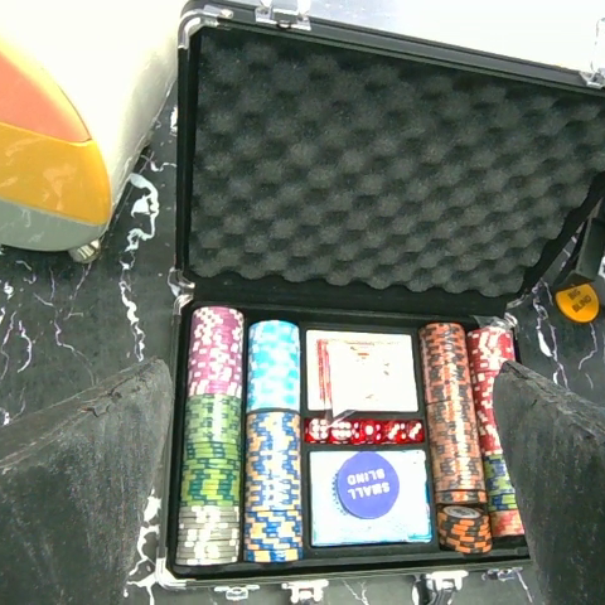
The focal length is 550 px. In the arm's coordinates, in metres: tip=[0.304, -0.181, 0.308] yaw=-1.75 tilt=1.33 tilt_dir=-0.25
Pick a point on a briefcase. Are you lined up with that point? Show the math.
Briefcase: at (398, 163)
Where the gripper would land, going straight down: (235, 487)
Offset right in the image ≈ 0.081 m
Offset up in the image ≈ 0.194 m
Image right, in the arm's axes = (cos(yaw), sin(yaw)) = (cos(-1.75), sin(-1.75)) = (-0.178, -0.984)
Image up, in the arm's axes = (-sin(yaw), cos(yaw)) = (0.984, -0.178)
Move = offset right × image right + offset up × image up = 0.081 × (-0.178, -0.984) + 0.194 × (0.984, -0.178) = (0.176, -0.114) m
Goal = tip + move = (0.304, -0.181) + (0.176, -0.114) = (0.480, -0.295) m
Distance to move = √(0.176² + (-0.114)²) = 0.210 m
Lined up (within 0.02 m)? 0.210 ≥ 0.02, so no
